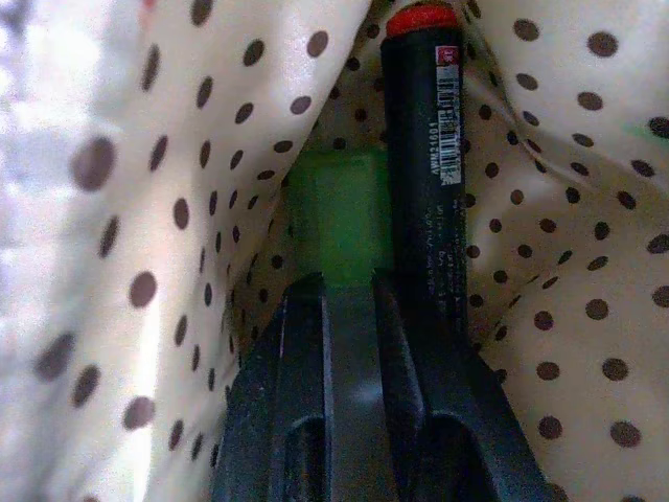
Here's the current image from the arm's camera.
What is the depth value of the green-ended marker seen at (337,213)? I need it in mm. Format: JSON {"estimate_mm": 98}
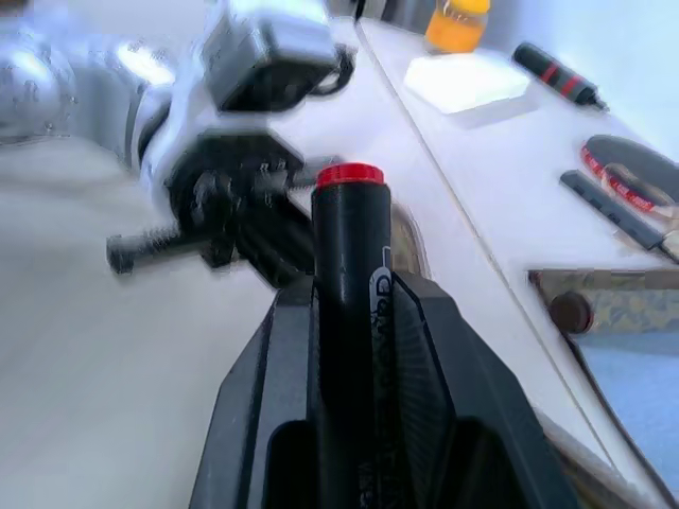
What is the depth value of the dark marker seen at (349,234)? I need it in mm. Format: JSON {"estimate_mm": 92}
